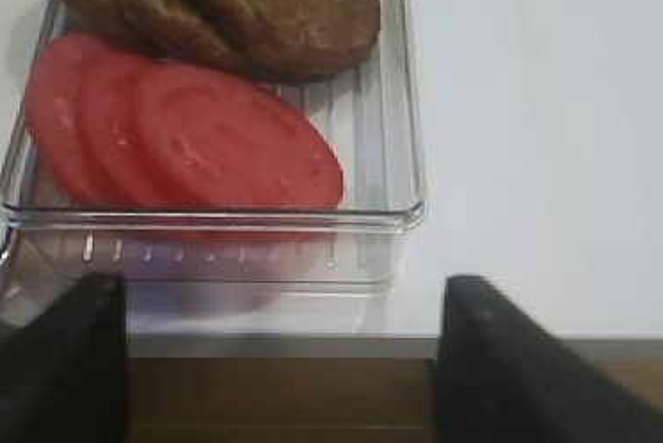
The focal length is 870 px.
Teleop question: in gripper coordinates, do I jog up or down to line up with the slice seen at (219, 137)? down
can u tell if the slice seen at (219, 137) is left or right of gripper left
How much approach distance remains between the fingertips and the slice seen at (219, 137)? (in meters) 0.183
